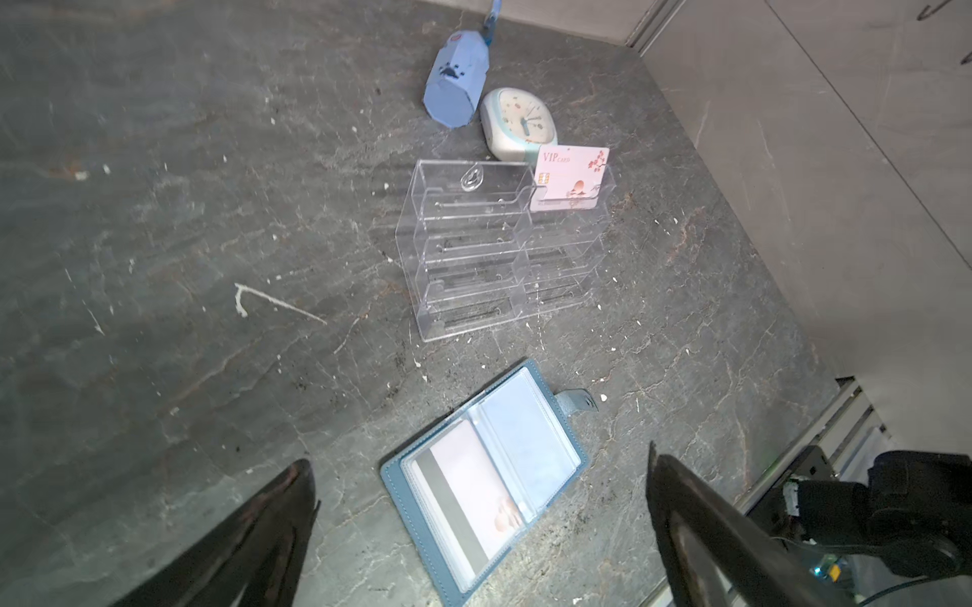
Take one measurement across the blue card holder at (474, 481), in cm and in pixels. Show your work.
Physical size ≈ 15.6 cm
Edges: (413, 540), (569, 425)
Size in pixels = sqrt((569 - 413)^2 + (540 - 425)^2) = 194 px
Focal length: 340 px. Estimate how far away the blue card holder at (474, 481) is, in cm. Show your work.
Depth = focal length * physical size / size in pixels = 340 * 15.6 / 194 = 27.3 cm
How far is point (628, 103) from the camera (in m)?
0.617
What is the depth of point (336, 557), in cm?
22.2
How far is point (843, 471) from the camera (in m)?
0.462
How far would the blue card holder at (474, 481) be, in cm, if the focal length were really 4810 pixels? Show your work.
Depth = focal length * physical size / size in pixels = 4810 * 15.6 / 194 = 386.8 cm
